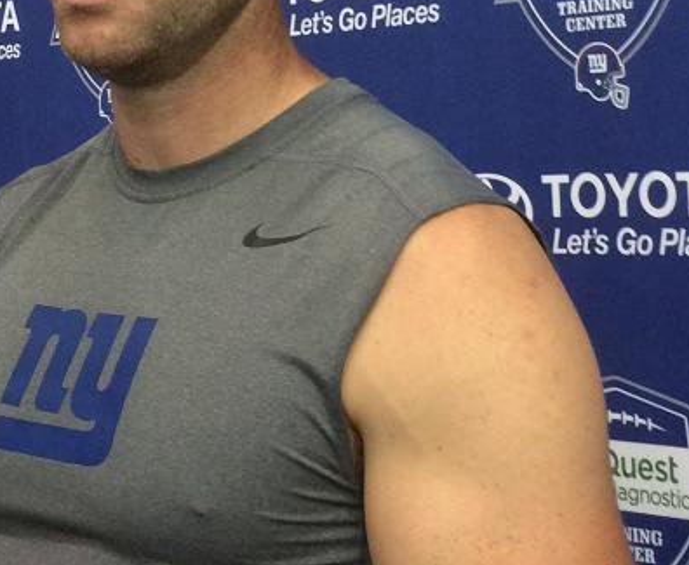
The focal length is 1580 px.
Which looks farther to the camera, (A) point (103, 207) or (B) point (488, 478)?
(A) point (103, 207)

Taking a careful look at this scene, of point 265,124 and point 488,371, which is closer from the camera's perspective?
point 488,371

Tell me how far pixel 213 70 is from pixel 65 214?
6.3 inches

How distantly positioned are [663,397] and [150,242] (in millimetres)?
650

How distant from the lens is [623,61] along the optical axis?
1543 millimetres

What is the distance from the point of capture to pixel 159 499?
3.03 feet

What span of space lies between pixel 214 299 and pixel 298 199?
82mm

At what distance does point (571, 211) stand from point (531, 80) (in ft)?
0.46

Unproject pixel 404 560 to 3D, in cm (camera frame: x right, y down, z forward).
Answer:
(3, 15, 88)

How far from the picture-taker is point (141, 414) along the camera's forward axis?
37.4 inches

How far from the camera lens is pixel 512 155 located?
161 cm

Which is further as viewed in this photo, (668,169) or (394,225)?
(668,169)

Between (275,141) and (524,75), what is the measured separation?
24.4 inches

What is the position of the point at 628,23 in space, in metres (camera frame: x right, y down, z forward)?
(0.27, -0.25, 1.54)

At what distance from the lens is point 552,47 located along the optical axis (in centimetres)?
159

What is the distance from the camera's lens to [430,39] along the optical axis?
1668 millimetres

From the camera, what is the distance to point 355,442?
0.92m

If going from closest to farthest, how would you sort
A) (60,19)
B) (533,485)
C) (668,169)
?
1. (533,485)
2. (60,19)
3. (668,169)

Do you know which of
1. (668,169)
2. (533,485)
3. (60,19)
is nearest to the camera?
(533,485)

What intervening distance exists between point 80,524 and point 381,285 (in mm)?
241

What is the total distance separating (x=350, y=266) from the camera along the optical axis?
92 cm

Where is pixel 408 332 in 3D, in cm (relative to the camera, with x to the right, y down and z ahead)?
(4, 3, 89)

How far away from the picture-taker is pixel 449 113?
1652 millimetres
